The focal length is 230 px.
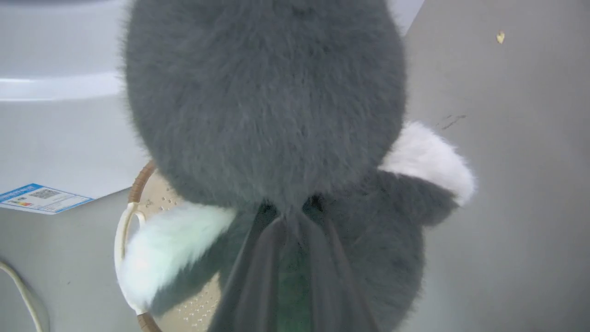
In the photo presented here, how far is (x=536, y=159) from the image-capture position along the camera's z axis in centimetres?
50.6

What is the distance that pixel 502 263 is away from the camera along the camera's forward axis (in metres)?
0.413

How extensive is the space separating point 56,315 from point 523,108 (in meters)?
1.108

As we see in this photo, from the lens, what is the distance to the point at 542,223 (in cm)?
44.5

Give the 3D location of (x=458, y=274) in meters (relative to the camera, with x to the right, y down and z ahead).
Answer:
(0.305, 0.186, 0.407)

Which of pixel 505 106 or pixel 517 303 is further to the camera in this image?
pixel 505 106

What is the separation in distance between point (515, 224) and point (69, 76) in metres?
0.747

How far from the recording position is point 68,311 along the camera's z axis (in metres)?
0.372

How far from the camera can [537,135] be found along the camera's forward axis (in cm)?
53.5

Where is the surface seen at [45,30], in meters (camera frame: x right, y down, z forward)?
(-0.225, -0.130, 0.191)

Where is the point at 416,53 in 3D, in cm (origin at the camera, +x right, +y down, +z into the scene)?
(32.3, -31.4, 58.3)

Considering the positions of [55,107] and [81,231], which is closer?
[55,107]

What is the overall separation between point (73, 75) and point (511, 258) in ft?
2.377

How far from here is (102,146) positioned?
320 mm

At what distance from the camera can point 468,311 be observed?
15.02 inches

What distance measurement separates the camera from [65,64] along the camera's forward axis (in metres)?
0.214

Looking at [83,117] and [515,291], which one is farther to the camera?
[515,291]

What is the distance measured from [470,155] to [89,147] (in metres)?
0.720

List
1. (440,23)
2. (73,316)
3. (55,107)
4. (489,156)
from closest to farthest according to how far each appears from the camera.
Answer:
(55,107), (73,316), (489,156), (440,23)

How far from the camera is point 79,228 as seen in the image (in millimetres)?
413

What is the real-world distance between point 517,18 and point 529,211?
62.3 centimetres

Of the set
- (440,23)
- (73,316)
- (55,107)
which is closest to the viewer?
(55,107)

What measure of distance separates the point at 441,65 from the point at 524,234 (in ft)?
1.437
